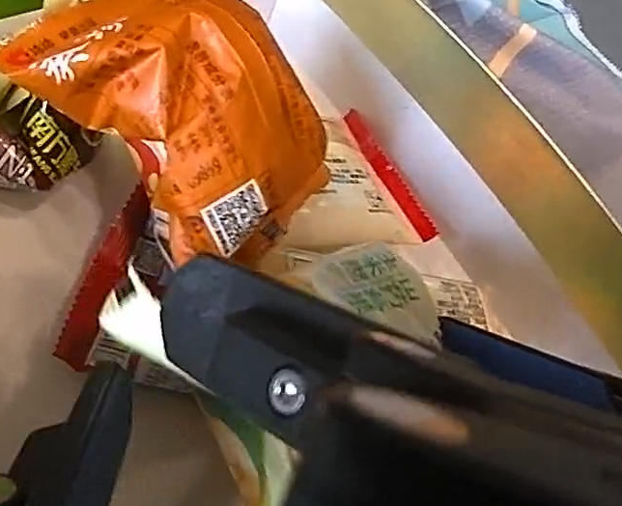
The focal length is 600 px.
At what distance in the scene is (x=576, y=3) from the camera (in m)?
0.46

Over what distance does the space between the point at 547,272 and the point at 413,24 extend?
10.4 cm

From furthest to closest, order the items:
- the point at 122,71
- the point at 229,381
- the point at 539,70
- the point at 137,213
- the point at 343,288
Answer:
the point at 539,70
the point at 137,213
the point at 343,288
the point at 122,71
the point at 229,381

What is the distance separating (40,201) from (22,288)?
1.30 inches

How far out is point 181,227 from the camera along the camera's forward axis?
14.0 cm

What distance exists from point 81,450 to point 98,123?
0.270 ft

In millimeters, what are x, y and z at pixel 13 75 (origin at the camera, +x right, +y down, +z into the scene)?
(-69, -41, 122)

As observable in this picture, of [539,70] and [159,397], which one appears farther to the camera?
[539,70]

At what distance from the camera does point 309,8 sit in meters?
0.24

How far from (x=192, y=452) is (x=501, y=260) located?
0.435ft

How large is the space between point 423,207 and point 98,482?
0.598ft

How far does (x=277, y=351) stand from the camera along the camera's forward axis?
0.229 feet

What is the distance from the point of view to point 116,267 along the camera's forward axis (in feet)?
0.56

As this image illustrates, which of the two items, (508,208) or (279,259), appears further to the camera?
(508,208)

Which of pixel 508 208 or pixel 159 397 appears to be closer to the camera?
pixel 159 397

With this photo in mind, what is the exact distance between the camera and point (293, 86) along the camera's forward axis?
6.05 inches

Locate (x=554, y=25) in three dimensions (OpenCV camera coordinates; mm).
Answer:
(179, -161, 381)

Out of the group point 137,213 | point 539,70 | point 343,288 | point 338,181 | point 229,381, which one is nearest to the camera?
point 229,381

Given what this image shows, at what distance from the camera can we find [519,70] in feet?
1.05

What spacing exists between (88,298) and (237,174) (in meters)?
0.06

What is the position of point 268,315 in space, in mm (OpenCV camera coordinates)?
(-6, 8, 79)

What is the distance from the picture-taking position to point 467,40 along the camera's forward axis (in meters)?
0.32

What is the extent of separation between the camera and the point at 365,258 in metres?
0.17
